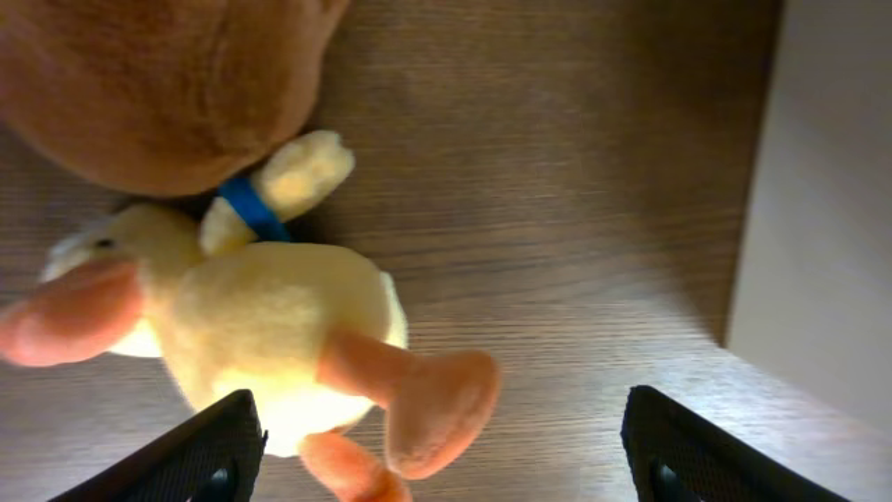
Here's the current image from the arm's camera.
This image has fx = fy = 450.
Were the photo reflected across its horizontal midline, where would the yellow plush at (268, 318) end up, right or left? left
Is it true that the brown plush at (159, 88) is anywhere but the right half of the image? yes
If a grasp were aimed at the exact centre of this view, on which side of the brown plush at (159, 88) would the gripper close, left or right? right
